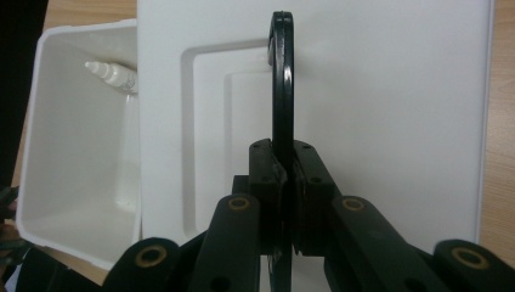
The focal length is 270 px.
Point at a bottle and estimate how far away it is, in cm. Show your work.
Location: (112, 74)
Edges: (108, 84), (116, 64)
Span in pixels = sqrt((116 - 108)^2 + (84 - 64)^2) = 22 px
True span: about 3.0 cm
Distance from the camera = focal length * true span / span in pixels = 270 * 3.0 / 22 = 36.8 cm
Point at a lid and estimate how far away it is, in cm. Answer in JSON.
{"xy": [394, 122], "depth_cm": 15.5}
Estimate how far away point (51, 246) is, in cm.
28.4
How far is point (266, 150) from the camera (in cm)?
9.8
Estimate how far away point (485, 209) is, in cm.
25.0
